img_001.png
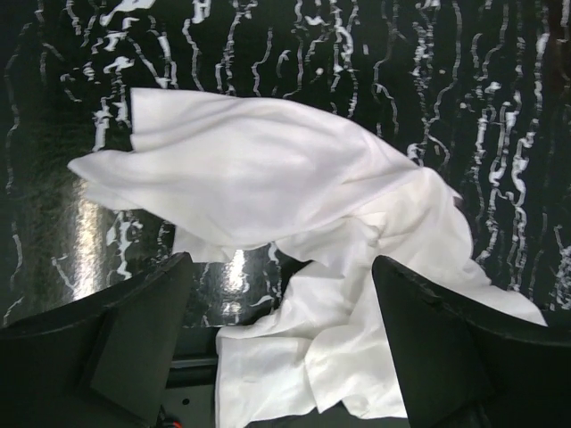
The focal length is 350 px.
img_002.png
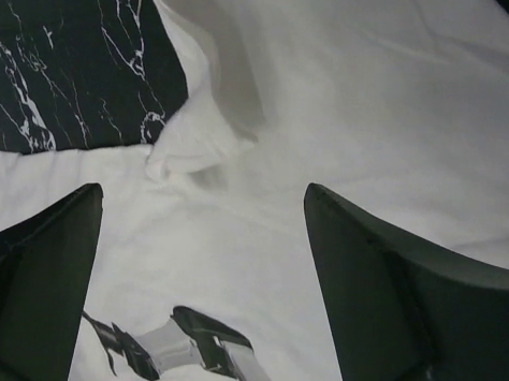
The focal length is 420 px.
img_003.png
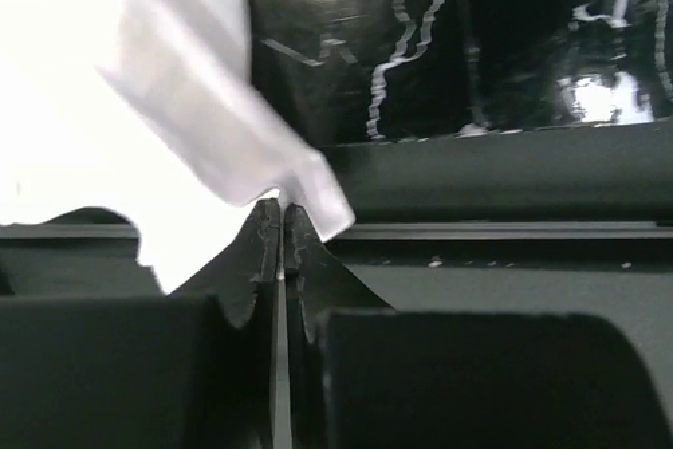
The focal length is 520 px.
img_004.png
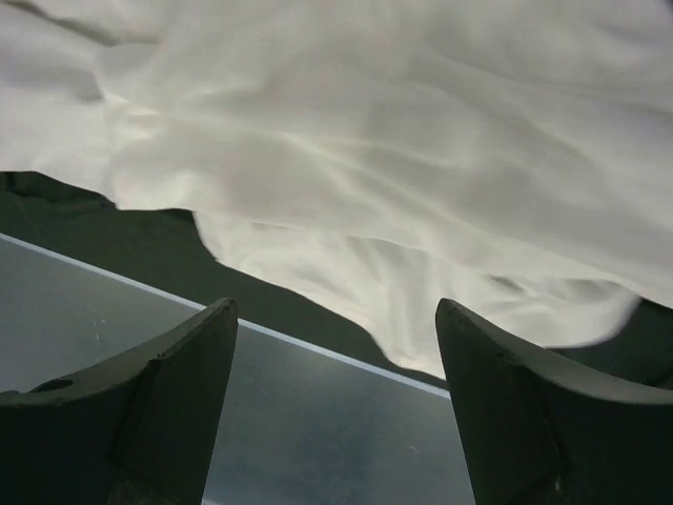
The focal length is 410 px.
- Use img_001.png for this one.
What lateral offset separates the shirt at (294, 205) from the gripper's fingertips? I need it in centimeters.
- right 0.8 centimetres
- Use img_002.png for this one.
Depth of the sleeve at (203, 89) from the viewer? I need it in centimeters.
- 20.5 centimetres
